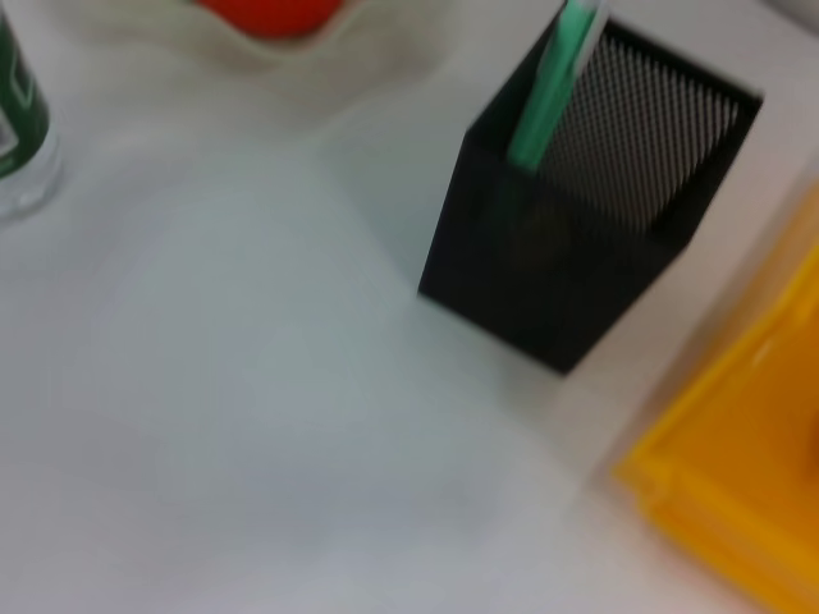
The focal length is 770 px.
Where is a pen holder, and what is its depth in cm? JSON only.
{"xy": [594, 243], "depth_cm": 23.6}
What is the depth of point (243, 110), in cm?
35.3
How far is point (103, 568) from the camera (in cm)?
26.5
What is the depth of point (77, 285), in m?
0.307
